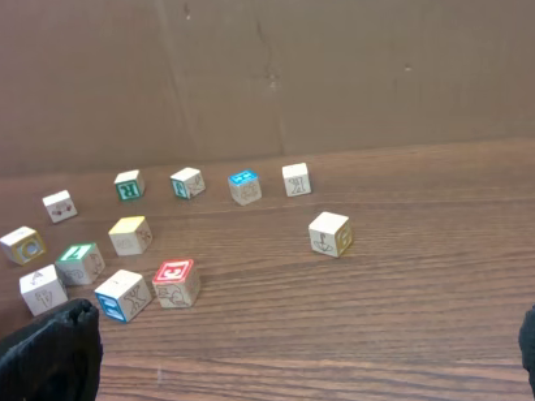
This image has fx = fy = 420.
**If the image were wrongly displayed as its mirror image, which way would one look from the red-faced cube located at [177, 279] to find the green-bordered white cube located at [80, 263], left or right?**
Right.

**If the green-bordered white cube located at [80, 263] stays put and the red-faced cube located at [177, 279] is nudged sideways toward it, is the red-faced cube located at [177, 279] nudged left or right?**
Left.

